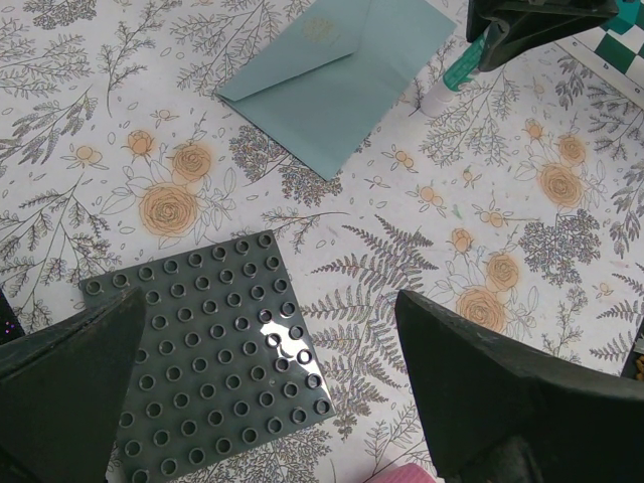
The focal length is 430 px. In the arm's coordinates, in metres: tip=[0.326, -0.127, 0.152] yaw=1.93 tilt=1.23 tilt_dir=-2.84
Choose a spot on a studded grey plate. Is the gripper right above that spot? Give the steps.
Studded grey plate: at (227, 389)
Going straight down, the gripper lands at: (235, 348)
Error right in the image ≈ -0.004 m
Error up in the image ≈ -0.024 m
Image right, in the arm's axes = (cos(yaw), sin(yaw)) = (cos(1.93), sin(1.93)) = (-0.352, 0.936)
Image up, in the arm's axes = (-sin(yaw), cos(yaw)) = (-0.936, -0.352)
Move = error right × image right + error up × image up = -0.004 × (-0.352, 0.936) + (-0.024) × (-0.936, -0.352) = (0.024, 0.005) m
Goal = tip + move = (0.326, -0.127) + (0.024, 0.005) = (0.350, -0.122) m
Distance to move = √(0.024² + 0.005²) = 0.025 m
Lined up (within 0.02 m)? 0.025 ≥ 0.02, so no
